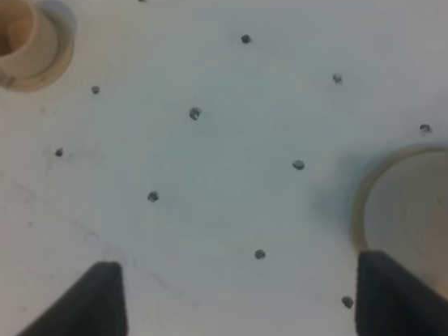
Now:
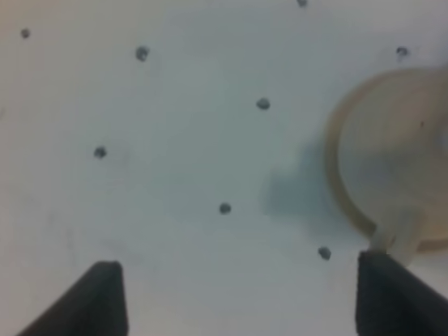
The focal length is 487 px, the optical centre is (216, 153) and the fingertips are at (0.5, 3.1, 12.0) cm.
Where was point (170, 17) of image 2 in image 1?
[221, 84]
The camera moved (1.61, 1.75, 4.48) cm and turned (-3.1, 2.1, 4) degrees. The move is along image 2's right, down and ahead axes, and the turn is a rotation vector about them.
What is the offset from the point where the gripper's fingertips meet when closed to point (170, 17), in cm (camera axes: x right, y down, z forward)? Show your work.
In image 1: (221, 84)
Lens distortion: small
Without the rotation = (221, 84) rotated by (3.1, -2.1, -4) degrees = (197, 57)
Disparity in y = 57 - 17 = 40 px
Pixels from centre = 57 - 153 = -96 px
Depth = (focal length × move down - pixels from centre × move ahead) / disparity = (487 × 1.75 - (-96) × 4.48) / 40 = (852.25 - (-430.08)) / 40 = 1282.33 / 40 = 32.1 cm
Right of the camera = (x - centre x) × depth / focal length = (170 - 216) × 32.1 / 487 = -3.0 cm
Down from the camera = (y - centre y) × depth / focal length = (17 - 153) × 32.1 / 487 = -9.0 cm
From the fingertips = (right, down, depth) - fingertips = (-3.0, -9.0, 32.1) - (0.5, 3.1, 12.0) = (-3.5, -12.1, 20.1) cm
Would closing now pinch that exact spot? no
